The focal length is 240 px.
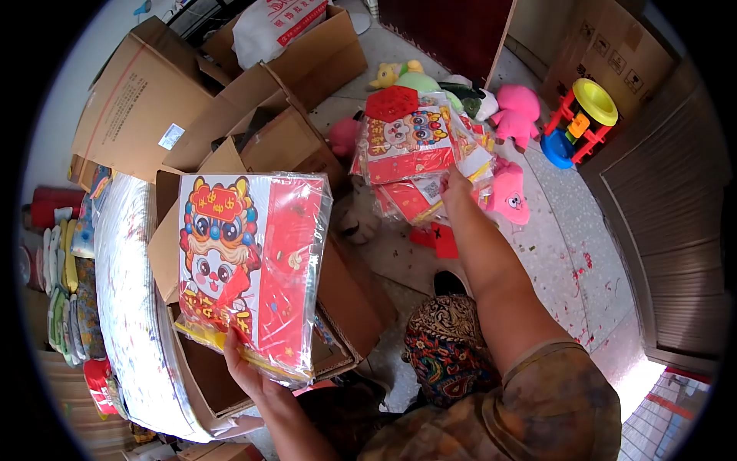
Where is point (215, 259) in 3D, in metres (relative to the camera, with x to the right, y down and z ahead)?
(-0.209, 0.024, 0.246)

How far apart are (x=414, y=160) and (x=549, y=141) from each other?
1.913ft

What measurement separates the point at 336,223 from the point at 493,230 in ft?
1.50

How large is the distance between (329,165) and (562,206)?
777 mm

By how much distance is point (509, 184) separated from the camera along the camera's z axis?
1.975ft

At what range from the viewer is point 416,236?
2.094 ft

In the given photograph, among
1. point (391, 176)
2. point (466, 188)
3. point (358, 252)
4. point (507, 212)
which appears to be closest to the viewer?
point (466, 188)

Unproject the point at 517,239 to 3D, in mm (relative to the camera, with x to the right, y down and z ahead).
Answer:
(426, -1, 653)

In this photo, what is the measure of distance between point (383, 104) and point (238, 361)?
26.70 inches

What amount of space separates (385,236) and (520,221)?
0.42 metres

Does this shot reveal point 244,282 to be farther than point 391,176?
No

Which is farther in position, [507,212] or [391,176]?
[507,212]

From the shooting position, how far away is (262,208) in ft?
0.78

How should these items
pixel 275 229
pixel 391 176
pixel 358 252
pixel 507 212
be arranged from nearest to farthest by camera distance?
pixel 275 229 < pixel 391 176 < pixel 507 212 < pixel 358 252

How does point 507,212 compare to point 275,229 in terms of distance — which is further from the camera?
point 507,212

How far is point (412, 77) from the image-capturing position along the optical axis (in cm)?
61.5

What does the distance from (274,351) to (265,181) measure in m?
0.19

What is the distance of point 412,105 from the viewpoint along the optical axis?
1.875 ft

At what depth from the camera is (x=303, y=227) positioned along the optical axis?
229 millimetres

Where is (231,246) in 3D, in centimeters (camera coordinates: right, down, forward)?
(-17.8, 0.8, 24.3)

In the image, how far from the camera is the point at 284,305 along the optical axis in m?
0.23

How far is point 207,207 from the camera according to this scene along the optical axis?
24.0 cm

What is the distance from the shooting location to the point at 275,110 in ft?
2.05
